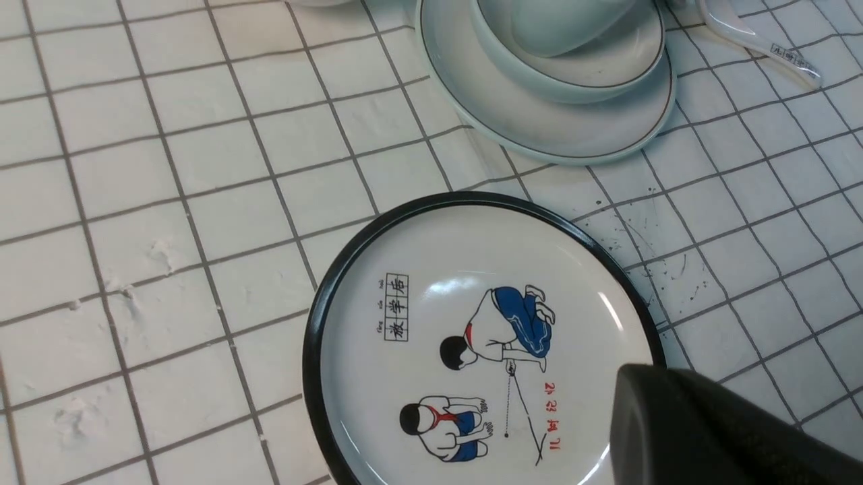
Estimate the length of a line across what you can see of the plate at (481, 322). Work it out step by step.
True size ~ 18.7 cm
Edges: (305, 338), (657, 338)
Apparent size = 657 - 305 = 352 px
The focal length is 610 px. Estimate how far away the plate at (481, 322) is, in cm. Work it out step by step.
Depth = focal length * true size / apparent size = 610 * 18.7 / 352 = 32.4 cm
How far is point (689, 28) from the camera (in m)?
0.461
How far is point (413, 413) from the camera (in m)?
0.298
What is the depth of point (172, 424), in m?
0.280
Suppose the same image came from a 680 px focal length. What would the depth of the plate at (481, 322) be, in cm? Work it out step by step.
Depth = focal length * true size / apparent size = 680 * 18.7 / 352 = 36.1 cm
